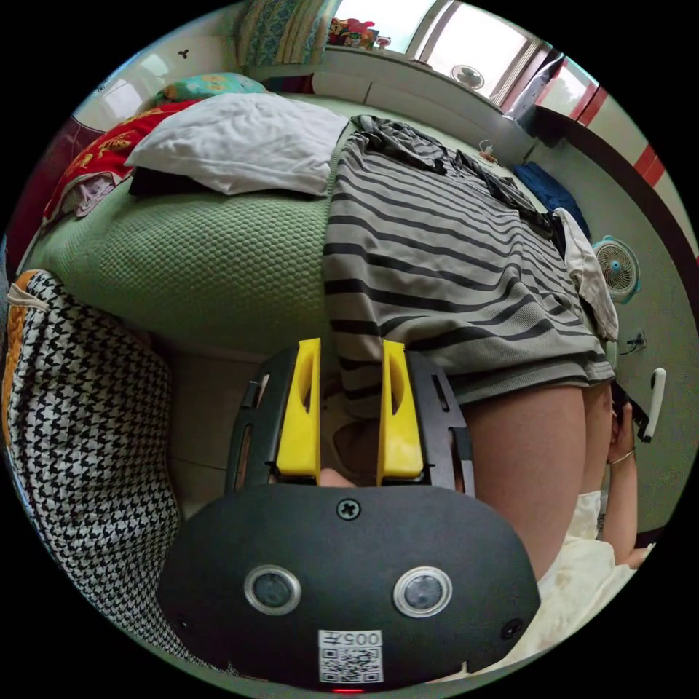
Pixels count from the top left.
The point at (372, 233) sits 21.9 cm from the camera.
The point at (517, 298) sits 20.1 cm from the camera.
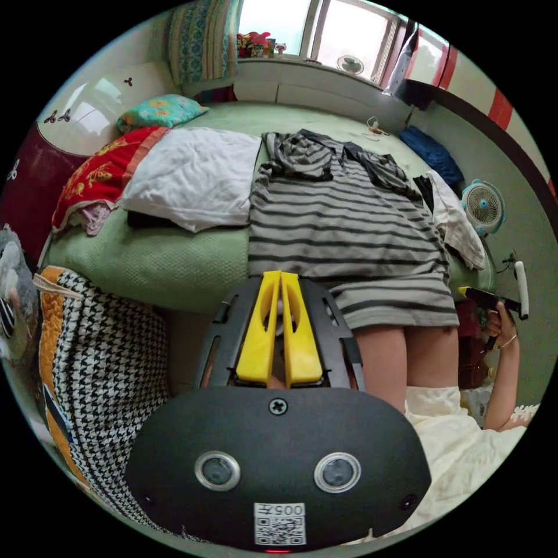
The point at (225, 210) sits 33.8 cm from the camera.
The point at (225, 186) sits 33.8 cm from the camera.
